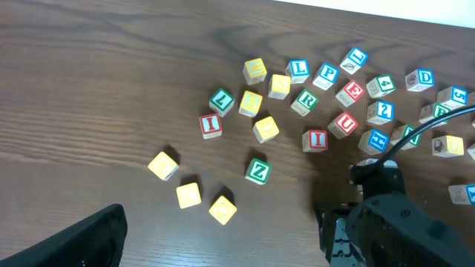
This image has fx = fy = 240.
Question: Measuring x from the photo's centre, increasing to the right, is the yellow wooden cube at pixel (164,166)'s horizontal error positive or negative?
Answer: negative

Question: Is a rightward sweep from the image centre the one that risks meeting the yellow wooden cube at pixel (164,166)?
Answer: no

